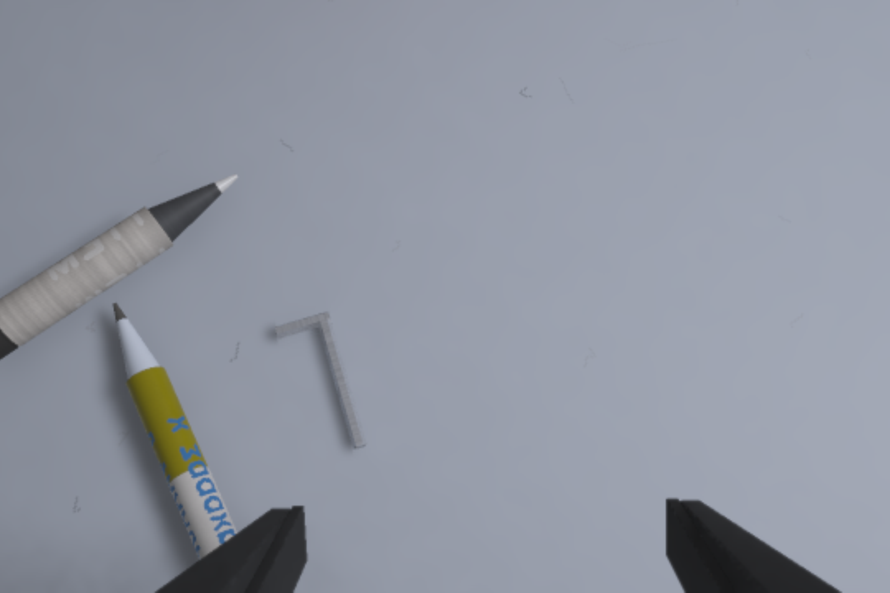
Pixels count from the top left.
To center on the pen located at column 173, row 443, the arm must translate left.
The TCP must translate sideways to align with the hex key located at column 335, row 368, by 0.041 m to the left.
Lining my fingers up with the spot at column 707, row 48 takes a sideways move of 0.079 m to the right.
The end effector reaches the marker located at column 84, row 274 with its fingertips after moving 0.111 m to the left, 0.031 m up and 0.093 m forward.
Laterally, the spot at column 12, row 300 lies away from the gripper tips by 0.128 m to the left.
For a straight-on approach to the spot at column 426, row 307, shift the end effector 0.016 m to the left and 0.020 m up.
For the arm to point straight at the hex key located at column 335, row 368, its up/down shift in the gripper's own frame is 0.005 m up.
